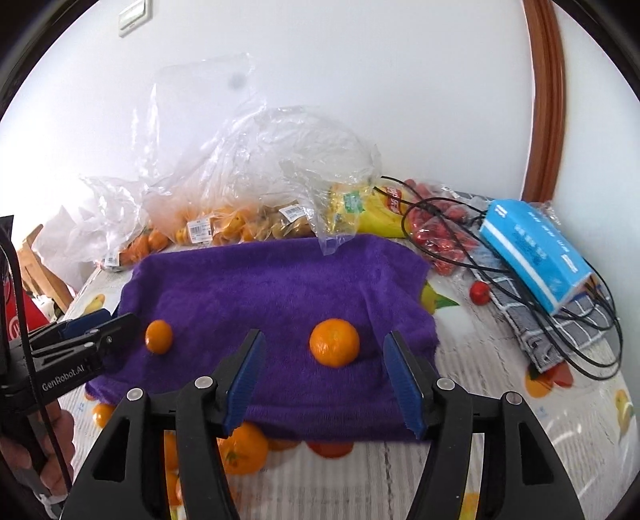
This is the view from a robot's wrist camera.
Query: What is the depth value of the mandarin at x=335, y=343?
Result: 18.8 centimetres or so.
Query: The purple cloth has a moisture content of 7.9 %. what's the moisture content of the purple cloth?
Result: The purple cloth's moisture content is 7.9 %.
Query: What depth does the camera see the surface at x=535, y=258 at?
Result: 20.4 centimetres, roughly.
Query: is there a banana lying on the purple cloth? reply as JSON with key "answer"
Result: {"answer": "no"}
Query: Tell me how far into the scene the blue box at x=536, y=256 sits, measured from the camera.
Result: About 20.2 centimetres.
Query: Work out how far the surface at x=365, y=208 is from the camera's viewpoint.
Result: It's about 32.8 centimetres away.
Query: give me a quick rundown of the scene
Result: A black gripper with blue pads reaches over a table with a fruit-patterned cover and a purple cloth on it. Orange fruits sit on and in front of the cloth, with clear plastic bags of produce behind it. On the right are a blue packet, a tangle of black cable and some small red round fruits.
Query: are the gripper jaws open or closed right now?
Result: The gripper jaws are open.
